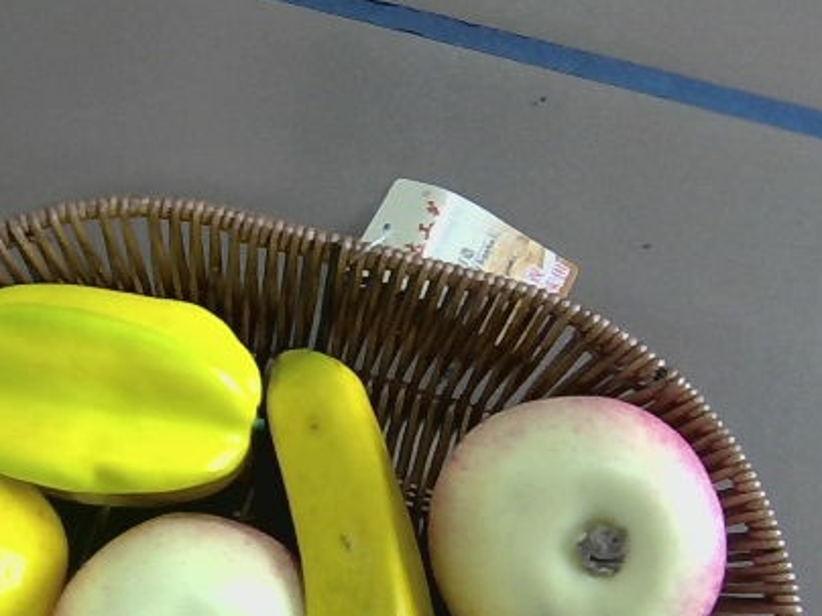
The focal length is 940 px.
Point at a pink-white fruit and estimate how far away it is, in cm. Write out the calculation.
Location: (574, 521)
Edges: (430, 541), (725, 541)
Size in pixels = 725 - 430 = 295 px
Actual size ~ 7.6 cm
Depth = focal length * actual size / size in pixels = 940 * 7.6 / 295 = 24.2 cm
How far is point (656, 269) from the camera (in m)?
0.330
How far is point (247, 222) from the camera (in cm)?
28.8
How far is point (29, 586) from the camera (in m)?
0.256
